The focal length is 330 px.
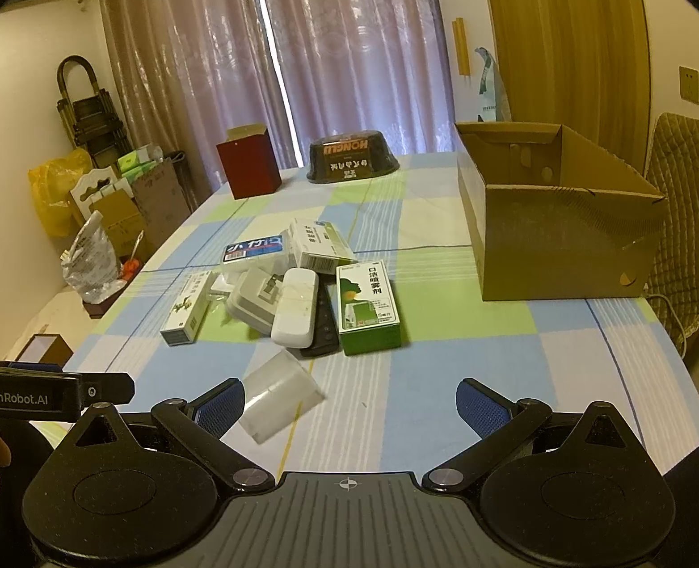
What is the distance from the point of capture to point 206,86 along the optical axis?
142.4 cm

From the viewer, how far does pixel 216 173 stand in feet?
5.675

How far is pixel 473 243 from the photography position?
0.407 metres

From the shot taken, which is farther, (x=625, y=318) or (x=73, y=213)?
(x=73, y=213)

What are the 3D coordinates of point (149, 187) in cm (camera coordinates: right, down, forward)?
(-83.2, -41.1, 117.6)

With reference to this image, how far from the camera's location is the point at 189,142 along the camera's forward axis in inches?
64.70

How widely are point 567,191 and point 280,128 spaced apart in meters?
1.603

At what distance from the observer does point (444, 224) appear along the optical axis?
48.7cm

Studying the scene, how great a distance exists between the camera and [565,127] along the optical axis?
1.468ft

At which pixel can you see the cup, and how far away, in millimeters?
(280, 396), 285 millimeters

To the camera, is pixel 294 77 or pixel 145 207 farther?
pixel 294 77

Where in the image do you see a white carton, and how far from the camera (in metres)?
(320,246), 0.411 metres

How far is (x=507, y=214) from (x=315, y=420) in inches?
9.65

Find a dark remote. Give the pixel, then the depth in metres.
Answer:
(324, 327), 0.332 metres

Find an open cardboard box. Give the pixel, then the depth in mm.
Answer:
(559, 242), 276 mm

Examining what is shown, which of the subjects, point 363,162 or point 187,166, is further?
point 187,166

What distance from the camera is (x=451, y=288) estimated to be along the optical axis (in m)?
0.367

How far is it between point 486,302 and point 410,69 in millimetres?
1417

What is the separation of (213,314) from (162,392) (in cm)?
12.7

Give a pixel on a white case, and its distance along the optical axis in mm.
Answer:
[295,313], 326 mm

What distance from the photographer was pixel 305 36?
50.30 inches

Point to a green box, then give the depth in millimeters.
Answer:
(369, 309), 315 millimeters

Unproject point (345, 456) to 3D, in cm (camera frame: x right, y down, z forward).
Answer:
(-0.3, 12.9, 22.8)
